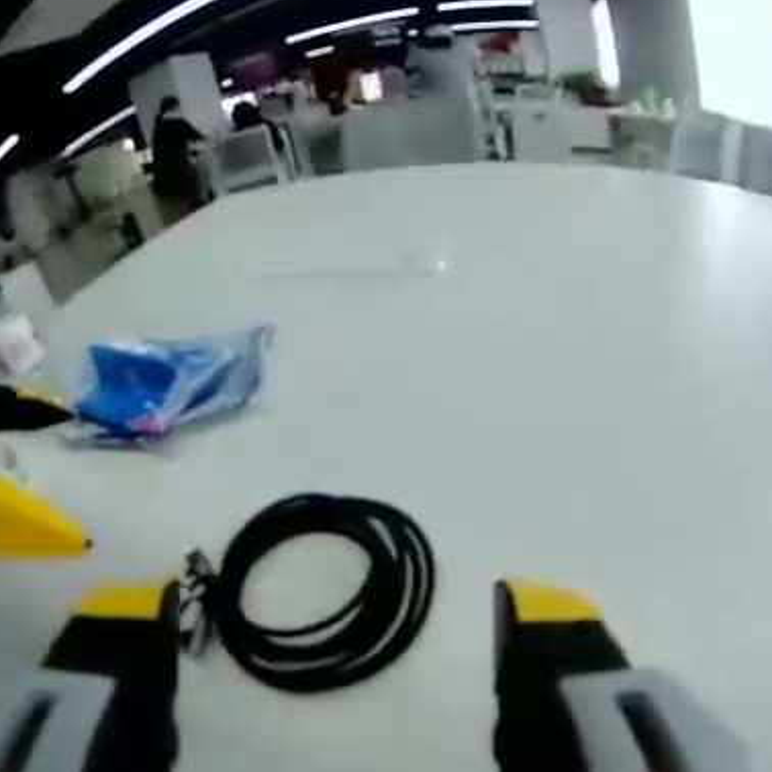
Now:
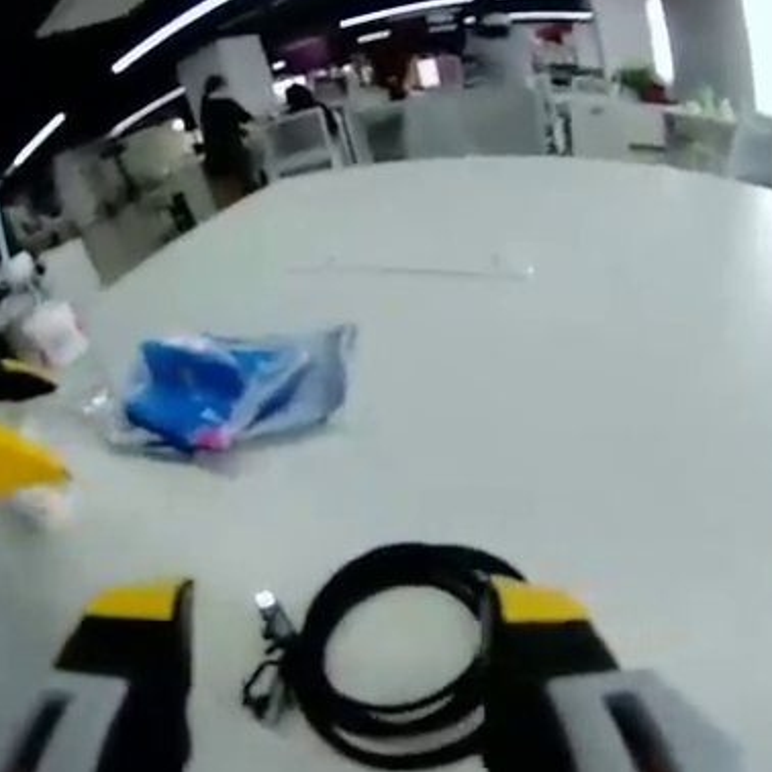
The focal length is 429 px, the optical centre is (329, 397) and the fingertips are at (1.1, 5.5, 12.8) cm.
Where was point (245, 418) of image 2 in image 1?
[177, 406]
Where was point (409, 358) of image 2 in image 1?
[323, 349]
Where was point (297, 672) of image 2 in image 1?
[218, 608]
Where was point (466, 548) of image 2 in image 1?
[362, 498]
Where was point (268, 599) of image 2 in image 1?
[192, 547]
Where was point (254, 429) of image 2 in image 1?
[186, 416]
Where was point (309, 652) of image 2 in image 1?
[227, 591]
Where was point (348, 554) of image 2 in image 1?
[258, 507]
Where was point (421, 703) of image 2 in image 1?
[324, 624]
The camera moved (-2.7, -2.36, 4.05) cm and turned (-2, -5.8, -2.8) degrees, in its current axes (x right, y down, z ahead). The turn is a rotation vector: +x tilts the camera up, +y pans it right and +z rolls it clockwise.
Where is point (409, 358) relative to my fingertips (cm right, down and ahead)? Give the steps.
Match in image 1: (323, 349)
Lens distortion: small
With the camera's turn undone = (323, 349) rotated by (2, 5.8, 2.8) degrees = (369, 334)
Disparity in x = 369 - 409 = -40 px
Pixels from centre = 369 - 329 = 40 px
Depth = (focal length * move right - pixels from centre * move ahead) / disparity = (429 * (-2.7) - 40 * 4.05) / (-40) = (-1158.3 - 162) / (-40) = -1320.3 / (-40) = 33.0 cm
Right of the camera = (x - centre x) * depth / focal length = (409 - 329) * 33.0 / 429 = 6.2 cm
Down from the camera = (y - centre y) * depth / focal length = (358 - 397) * 33.0 / 429 = -3.0 cm
From the fingertips = (right, down, depth) - fingertips = (6.2, -3.0, 33.0) - (1.1, 5.5, 12.8) = (5.1, -8.5, 20.2) cm
Would the fingertips close on that exact spot? no
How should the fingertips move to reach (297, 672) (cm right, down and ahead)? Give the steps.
Match in image 1: (218, 608)
Lens distortion: too large to triangulate
Depth ≈ 15.5 cm
Right of the camera ≈ -1.4 cm
Down from the camera ≈ 11.8 cm
From the fingertips = (right, down, depth) - fingertips = (-1.4, 11.8, 15.5) - (1.1, 5.5, 12.8) = (-2.5, 6.3, 2.7) cm
Would the fingertips close on that exact spot? no
